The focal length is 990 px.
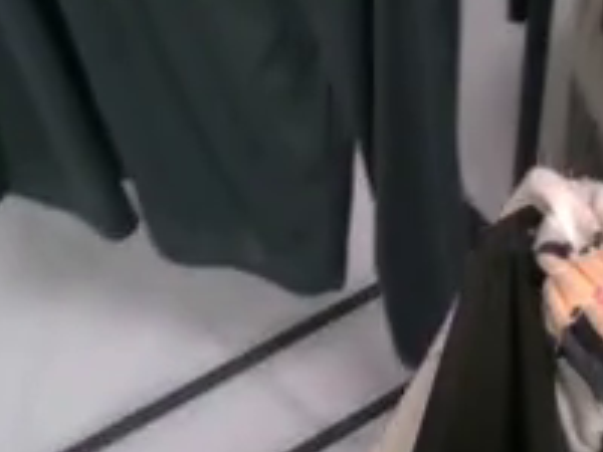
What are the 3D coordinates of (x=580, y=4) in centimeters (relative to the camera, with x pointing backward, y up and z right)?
(-93.7, 21.7, 27.2)

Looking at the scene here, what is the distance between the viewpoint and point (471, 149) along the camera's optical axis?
1379mm

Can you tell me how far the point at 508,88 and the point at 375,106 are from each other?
0.852 m

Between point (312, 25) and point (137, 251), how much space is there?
781 millimetres

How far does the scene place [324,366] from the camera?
120.2 centimetres

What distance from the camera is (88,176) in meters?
0.826

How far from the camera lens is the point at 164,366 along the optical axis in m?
1.232

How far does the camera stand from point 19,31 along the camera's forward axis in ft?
2.344

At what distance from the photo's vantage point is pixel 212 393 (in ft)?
3.925

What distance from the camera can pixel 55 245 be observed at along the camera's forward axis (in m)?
1.361

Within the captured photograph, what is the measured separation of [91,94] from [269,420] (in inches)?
20.78

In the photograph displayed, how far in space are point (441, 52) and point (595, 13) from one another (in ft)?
1.246

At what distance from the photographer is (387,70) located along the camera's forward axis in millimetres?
598

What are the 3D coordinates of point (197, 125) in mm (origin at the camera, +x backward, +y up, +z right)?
(-741, 73, -72)

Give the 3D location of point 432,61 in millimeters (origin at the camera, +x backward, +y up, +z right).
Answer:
(-587, 98, 80)

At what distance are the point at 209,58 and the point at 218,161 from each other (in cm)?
11.1

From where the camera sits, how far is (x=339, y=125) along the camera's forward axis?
2.270 ft
